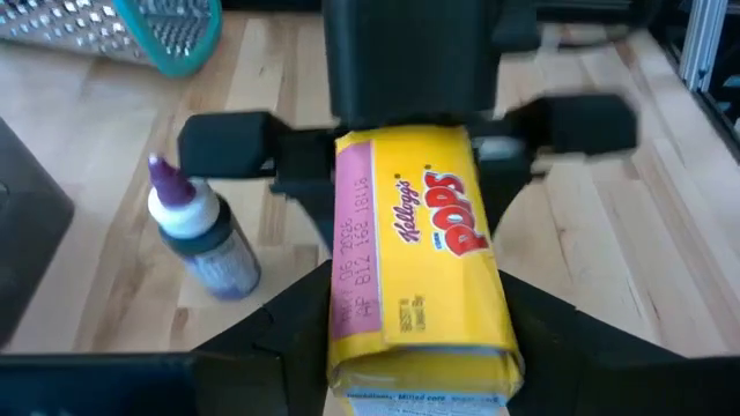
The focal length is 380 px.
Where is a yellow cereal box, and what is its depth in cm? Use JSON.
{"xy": [424, 358], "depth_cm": 7.4}
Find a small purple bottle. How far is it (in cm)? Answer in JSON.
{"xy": [201, 232], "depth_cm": 17.3}
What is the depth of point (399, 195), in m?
0.092
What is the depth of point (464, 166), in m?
0.100
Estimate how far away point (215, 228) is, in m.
0.178
